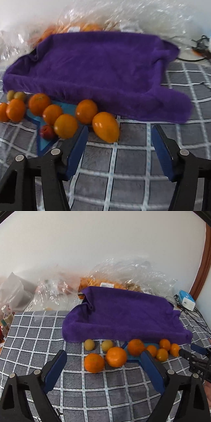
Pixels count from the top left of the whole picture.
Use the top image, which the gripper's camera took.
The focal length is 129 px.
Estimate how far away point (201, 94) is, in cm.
19.7
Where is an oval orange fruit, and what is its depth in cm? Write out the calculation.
Position in the image: (106, 127)
Endpoints: (98, 112), (113, 142)
Apparent size = sqrt((113 - 98)^2 + (142 - 112)^2) = 34 px
Actual size: about 4.2 cm
Distance from the camera = focal length * actual size / apparent size = 129 * 4.2 / 34 = 15.9 cm
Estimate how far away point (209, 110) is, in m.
0.173
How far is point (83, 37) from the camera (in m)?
0.331
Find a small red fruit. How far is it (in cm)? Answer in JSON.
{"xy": [47, 131], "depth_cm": 15.5}
